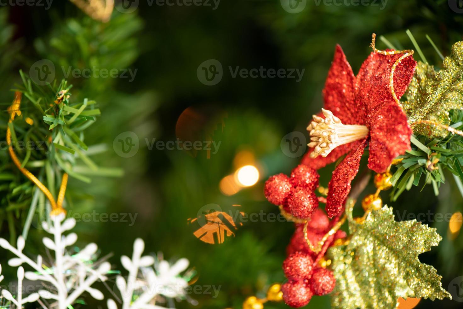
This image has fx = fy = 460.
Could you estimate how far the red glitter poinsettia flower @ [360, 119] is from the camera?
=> 22.1 centimeters.
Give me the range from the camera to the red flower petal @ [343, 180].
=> 20.2 centimeters.
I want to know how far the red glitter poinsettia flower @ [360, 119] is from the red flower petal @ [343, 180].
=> 3.6 centimeters.
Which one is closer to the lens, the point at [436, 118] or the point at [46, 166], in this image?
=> The point at [436, 118].
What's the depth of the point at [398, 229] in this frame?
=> 21.3 centimeters.
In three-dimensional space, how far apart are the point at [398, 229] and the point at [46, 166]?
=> 18.1 centimeters.
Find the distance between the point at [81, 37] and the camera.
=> 27.5 centimeters.
